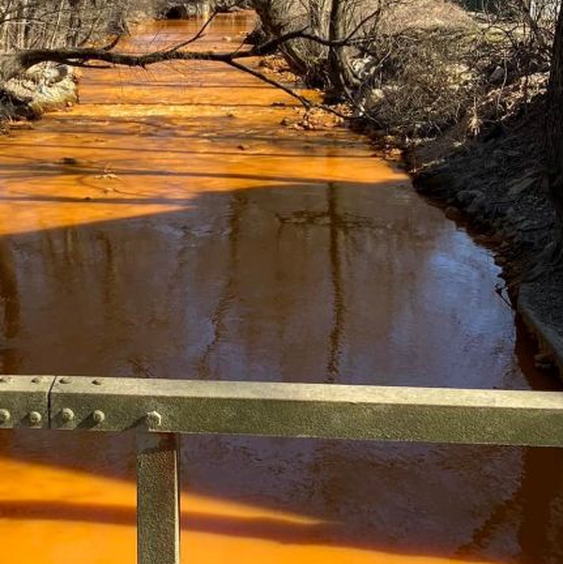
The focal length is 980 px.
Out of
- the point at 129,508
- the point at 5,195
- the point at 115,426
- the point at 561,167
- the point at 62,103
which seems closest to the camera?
the point at 115,426

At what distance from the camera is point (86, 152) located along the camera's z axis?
56.6 ft

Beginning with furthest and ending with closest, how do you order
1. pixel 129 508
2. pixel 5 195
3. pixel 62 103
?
pixel 62 103
pixel 5 195
pixel 129 508

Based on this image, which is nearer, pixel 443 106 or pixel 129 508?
pixel 129 508

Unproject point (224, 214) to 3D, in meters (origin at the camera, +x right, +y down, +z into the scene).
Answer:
(-0.79, -0.93, 13.40)

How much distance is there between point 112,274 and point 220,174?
17.3 ft

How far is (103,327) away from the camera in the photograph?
9.27 meters

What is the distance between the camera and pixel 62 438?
697 centimetres

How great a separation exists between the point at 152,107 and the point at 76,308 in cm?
1294

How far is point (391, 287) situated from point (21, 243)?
4.64 m

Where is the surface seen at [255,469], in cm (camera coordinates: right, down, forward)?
(-18, 128, 675)

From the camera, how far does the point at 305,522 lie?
6.16 m

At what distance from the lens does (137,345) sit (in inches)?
348

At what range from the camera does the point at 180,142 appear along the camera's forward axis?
18.2 meters

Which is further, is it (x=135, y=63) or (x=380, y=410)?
(x=135, y=63)

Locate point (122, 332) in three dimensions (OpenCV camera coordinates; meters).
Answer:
(-1.50, 0.47, 9.14)

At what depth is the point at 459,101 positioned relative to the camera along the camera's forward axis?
16779mm

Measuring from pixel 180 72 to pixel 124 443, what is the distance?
1903 centimetres

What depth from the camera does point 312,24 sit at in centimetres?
2241

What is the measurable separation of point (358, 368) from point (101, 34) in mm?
16979

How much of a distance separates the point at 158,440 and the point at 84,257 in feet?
32.1

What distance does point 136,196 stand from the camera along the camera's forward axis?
46.6 ft

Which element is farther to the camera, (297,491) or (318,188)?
(318,188)
